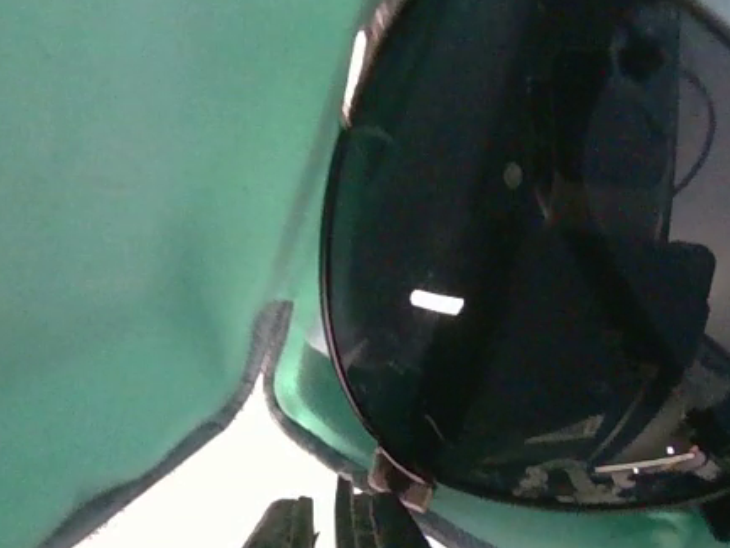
- What's the depth to the spot at (496,272)? Report lengths in centimetres.
= 8.6
- What's the depth to the spot at (437,243)? Report lengths in centimetres.
= 8.9
- What's the depth to the spot at (334,194)? Report lengths in centimetres.
= 9.3
- What's the depth to the spot at (509,186)? Report lengths in centimetres.
= 8.4
